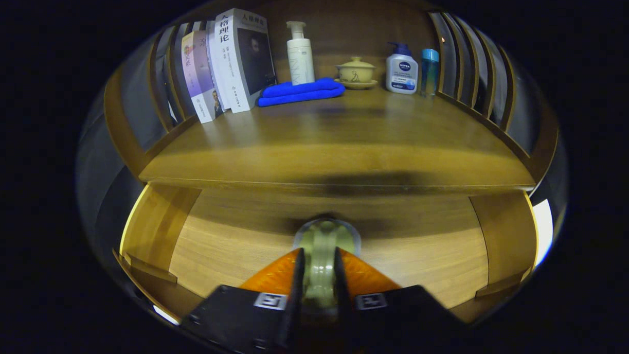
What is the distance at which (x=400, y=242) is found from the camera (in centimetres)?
17.1

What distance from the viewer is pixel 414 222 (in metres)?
0.188

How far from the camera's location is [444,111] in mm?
203

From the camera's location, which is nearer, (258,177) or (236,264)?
(258,177)

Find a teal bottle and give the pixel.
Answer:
(429, 69)

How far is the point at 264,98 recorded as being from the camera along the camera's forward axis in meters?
0.239

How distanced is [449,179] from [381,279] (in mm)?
95

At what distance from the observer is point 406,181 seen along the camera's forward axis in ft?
0.332

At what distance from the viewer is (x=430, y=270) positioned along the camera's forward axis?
13.6 cm

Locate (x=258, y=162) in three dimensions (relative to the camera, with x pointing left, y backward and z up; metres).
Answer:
(0.047, -0.135, 0.014)

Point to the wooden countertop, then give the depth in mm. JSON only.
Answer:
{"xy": [339, 141], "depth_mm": 144}

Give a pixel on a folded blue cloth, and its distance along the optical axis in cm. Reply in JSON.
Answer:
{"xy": [307, 87], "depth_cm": 23.4}

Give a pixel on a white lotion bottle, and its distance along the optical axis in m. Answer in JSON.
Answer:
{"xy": [401, 70], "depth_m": 0.223}

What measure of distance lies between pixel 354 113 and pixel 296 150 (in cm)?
10.2

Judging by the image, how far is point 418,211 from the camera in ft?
0.653

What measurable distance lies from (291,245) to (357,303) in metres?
0.139

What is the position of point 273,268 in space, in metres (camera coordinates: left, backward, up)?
(0.030, -0.101, -0.074)

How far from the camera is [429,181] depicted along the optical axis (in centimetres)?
9.9

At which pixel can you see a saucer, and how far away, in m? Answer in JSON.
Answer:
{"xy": [359, 86], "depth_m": 0.266}

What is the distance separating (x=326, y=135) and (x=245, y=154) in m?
0.079

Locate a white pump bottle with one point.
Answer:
(300, 54)

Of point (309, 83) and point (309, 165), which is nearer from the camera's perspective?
point (309, 165)
